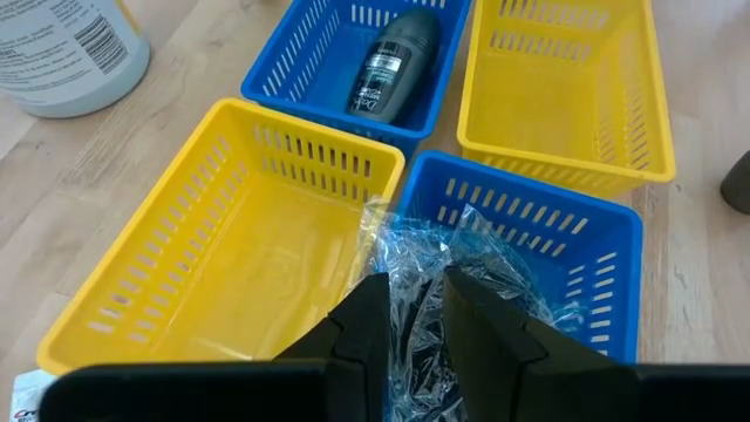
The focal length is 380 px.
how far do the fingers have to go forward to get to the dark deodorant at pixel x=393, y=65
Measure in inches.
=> About 6.8 inches along the axis.
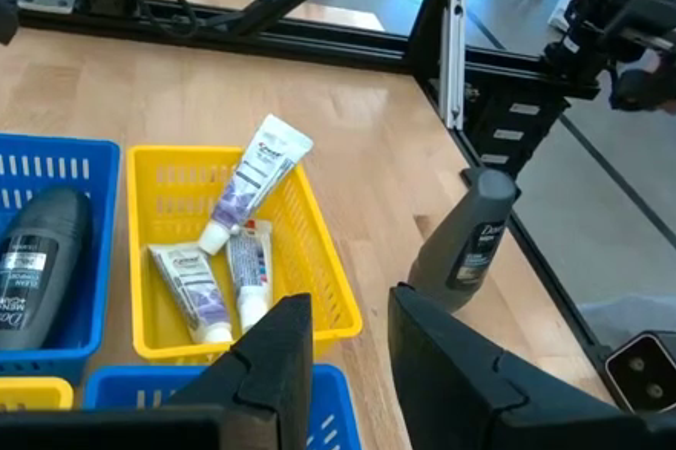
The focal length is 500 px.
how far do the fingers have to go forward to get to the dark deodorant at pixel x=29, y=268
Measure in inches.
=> About 5.4 inches along the axis.
